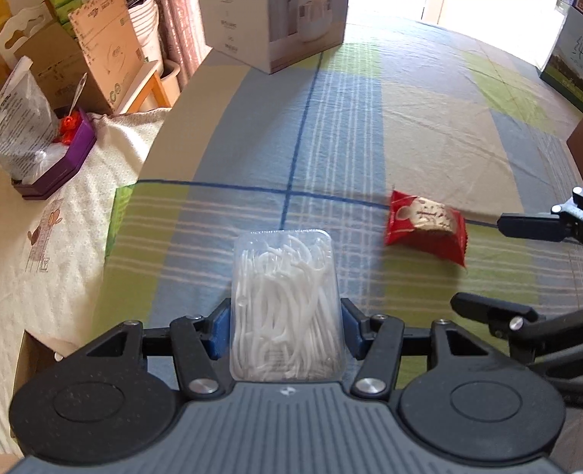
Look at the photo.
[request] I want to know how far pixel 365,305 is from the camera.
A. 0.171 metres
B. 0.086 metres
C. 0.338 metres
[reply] A.
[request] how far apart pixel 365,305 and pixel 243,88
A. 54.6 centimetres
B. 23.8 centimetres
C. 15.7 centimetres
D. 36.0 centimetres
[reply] B.
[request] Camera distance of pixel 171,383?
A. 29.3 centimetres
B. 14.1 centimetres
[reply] B.
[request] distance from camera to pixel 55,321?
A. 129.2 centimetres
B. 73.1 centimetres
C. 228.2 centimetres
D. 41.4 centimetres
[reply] D.
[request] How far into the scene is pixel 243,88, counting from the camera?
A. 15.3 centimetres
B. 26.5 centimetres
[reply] B.
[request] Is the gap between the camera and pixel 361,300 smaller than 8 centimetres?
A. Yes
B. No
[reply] B.
